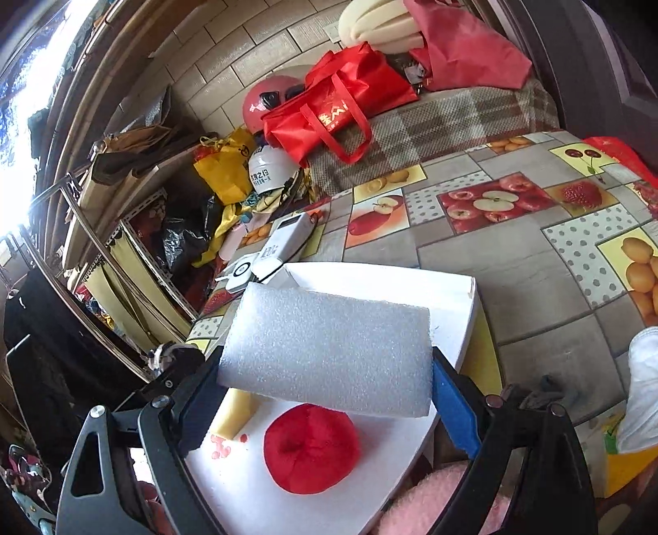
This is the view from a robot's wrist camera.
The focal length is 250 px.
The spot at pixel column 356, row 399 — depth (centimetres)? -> Close to 9.1 centimetres.
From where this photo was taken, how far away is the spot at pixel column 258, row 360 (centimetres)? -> Around 9.8 centimetres.
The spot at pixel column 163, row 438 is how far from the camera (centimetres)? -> The spot at pixel column 163, row 438 sits about 5.0 centimetres away.
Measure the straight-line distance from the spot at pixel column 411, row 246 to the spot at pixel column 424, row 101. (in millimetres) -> My estimate is 450 millimetres.
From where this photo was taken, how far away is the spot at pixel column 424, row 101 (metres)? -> It's about 0.474 metres away.
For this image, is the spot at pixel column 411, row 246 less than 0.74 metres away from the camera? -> yes
